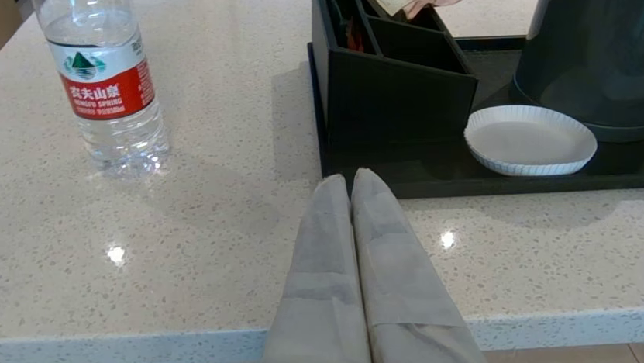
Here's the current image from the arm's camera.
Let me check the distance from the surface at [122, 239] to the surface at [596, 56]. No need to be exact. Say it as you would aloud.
thirty-nine centimetres

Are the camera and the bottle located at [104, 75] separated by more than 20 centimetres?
yes

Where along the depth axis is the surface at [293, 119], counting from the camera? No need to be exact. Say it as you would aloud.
forty-seven centimetres

